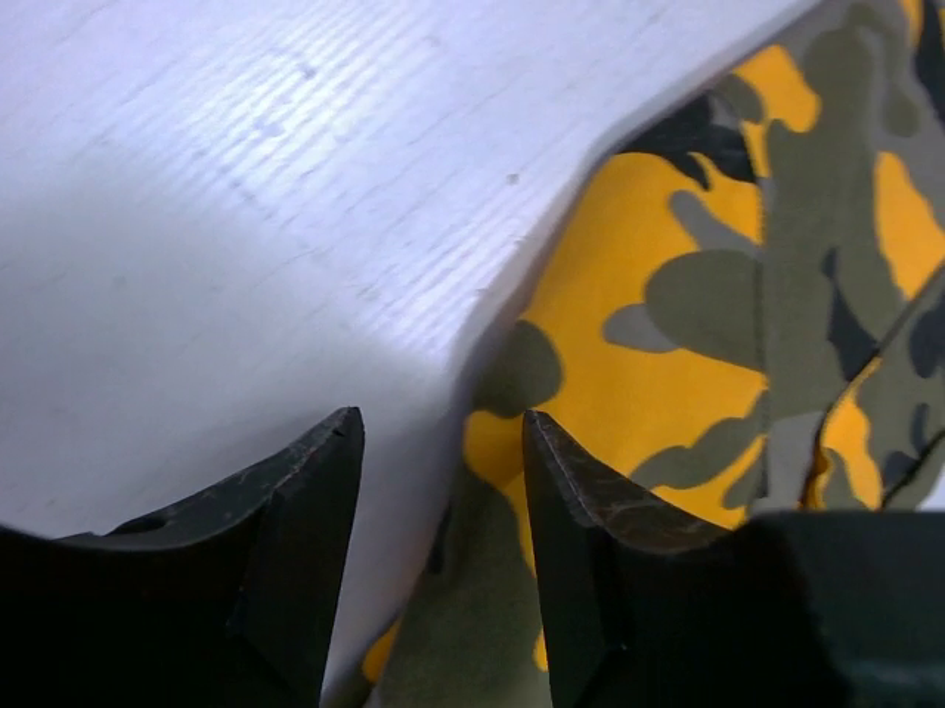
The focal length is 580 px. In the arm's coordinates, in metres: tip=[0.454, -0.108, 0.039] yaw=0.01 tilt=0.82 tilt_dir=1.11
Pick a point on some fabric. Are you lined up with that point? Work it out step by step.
Fabric: at (730, 331)
Where the gripper would land if lowered straight down: (410, 404)
Gap right in the picture ~ 0.094 m
Gap up in the picture ~ 0.019 m
Picture right, in the arm's axes = (cos(yaw), sin(yaw)) = (cos(0.01), sin(0.01)) = (1.000, 0.010)
Picture up, in the arm's axes = (-sin(yaw), cos(yaw)) = (-0.010, 1.000)
Move = gap right * picture right + gap up * picture up = 0.094 * (1.000, 0.010) + 0.019 * (-0.010, 1.000) = (0.094, 0.020) m
New position = tip + move = (0.454, -0.108) + (0.094, 0.020) = (0.548, -0.088) m
Length of the move = sqrt(0.094**2 + 0.020**2) = 0.096 m
Lined up (within 0.02 m)? 0.096 >= 0.02, so no
